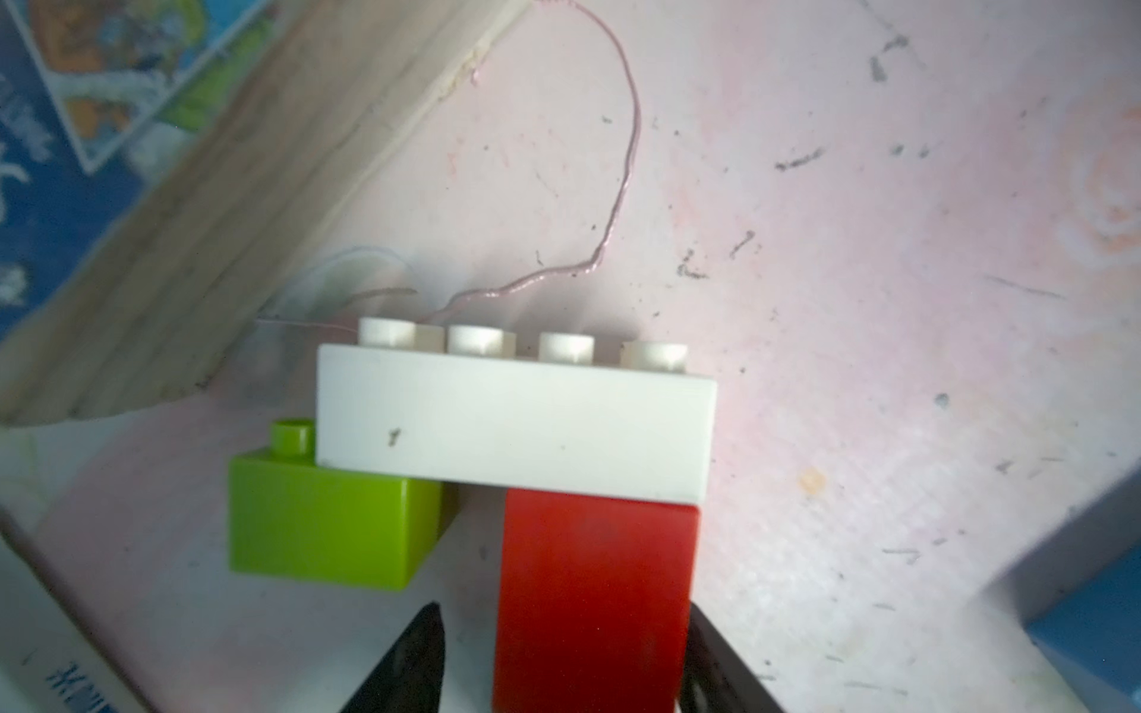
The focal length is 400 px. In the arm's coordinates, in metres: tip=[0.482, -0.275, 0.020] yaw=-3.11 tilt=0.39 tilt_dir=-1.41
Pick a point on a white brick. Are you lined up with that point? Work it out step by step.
White brick: pixel (516, 419)
Where the gripper would land: (559, 597)
Gap right in the image ~ -0.005 m
Gap up in the image ~ 0.046 m
Image right, in the arm's axes = (cos(yaw), sin(yaw)) = (cos(-3.11), sin(-3.11)) = (-1.000, -0.032)
Image up, in the arm's axes = (-sin(yaw), cos(yaw)) = (0.032, -1.000)
Move = gap right * image right + gap up * image up = -0.005 * (-1.000, -0.032) + 0.046 * (0.032, -1.000) = (0.006, -0.046) m
New position = tip + move = (0.482, -0.275) + (0.006, -0.046) = (0.488, -0.321) m
Distance to move = sqrt(0.006**2 + (-0.046)**2) = 0.046 m
Lined up (within 0.02 m)? 0.046 >= 0.02, so no
